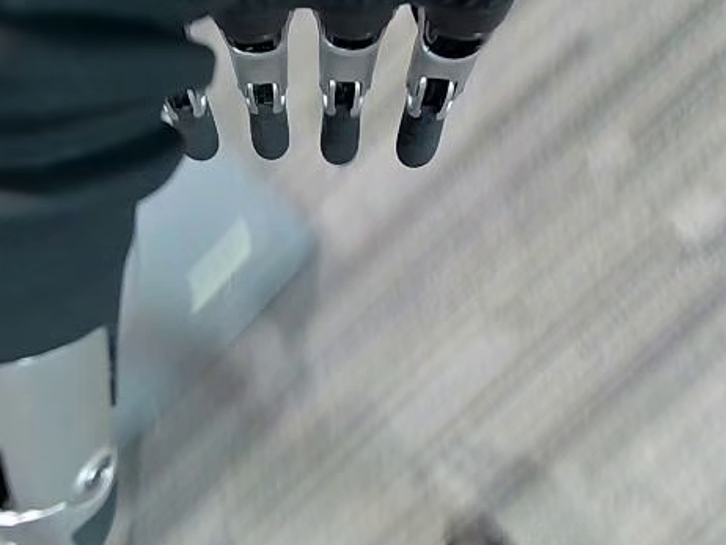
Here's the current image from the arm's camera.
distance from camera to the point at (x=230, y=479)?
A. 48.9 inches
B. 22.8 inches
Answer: B
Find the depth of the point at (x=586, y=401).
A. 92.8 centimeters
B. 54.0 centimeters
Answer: B
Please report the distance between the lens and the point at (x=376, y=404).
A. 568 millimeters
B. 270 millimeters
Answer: A
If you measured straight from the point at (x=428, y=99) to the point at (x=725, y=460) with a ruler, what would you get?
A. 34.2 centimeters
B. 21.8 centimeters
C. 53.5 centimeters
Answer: C
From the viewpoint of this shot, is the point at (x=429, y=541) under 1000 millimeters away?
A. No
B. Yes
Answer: B
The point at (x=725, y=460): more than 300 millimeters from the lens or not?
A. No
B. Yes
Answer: B
